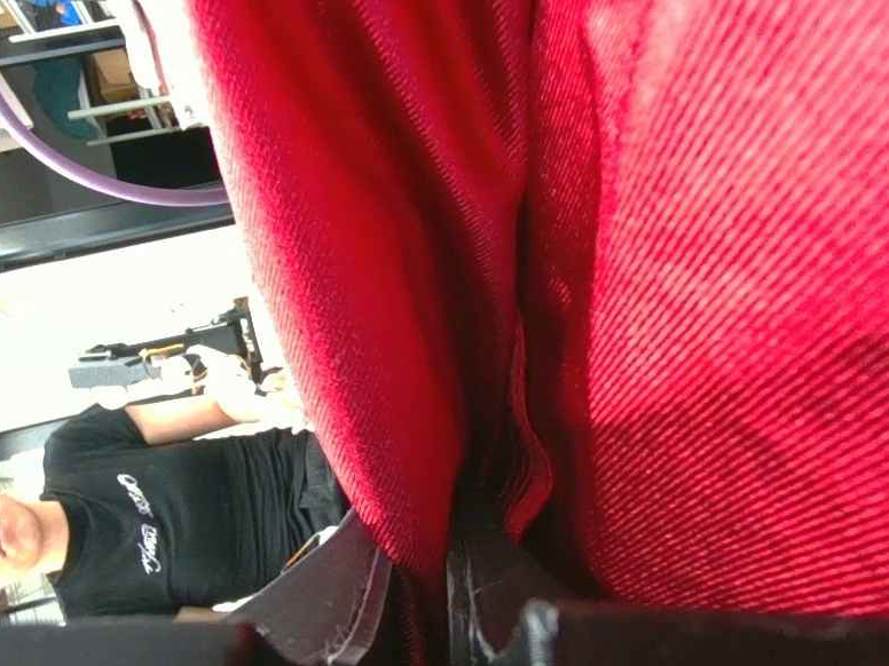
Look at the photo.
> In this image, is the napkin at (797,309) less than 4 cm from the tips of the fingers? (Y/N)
N
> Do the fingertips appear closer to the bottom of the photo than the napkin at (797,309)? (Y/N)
Y
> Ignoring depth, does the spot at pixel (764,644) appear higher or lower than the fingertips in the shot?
lower
